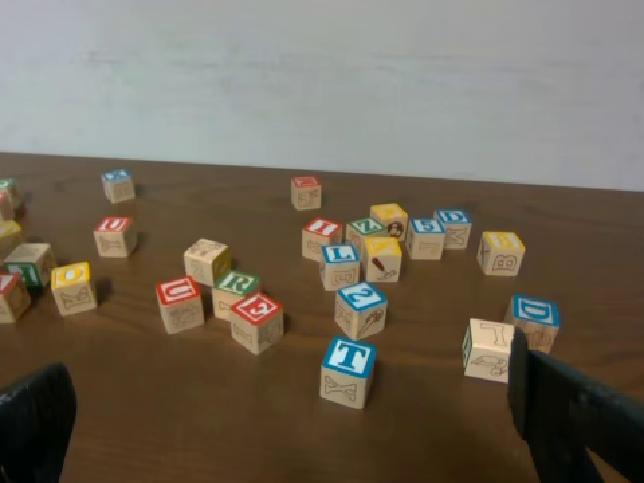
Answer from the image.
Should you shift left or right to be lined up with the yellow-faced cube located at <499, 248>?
right
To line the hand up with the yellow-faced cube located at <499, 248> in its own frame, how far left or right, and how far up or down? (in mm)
right: 193, then down: 100
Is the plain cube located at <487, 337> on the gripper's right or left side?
right
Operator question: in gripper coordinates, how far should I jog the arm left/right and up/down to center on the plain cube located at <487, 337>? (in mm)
right: 138, then down: 113
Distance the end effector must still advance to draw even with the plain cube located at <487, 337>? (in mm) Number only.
172
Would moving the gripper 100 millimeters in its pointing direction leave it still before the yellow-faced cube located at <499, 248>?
Yes
